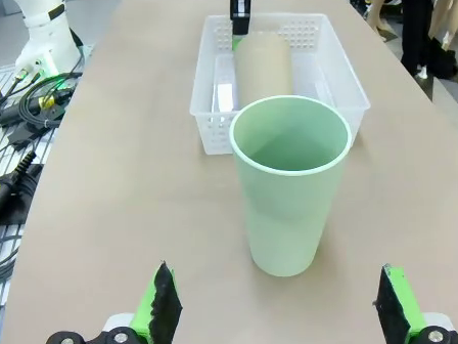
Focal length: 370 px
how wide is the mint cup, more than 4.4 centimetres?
Yes
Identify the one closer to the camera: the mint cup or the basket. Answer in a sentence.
Comparing the mint cup and the basket, the smaller distance from the camera belongs to the mint cup.
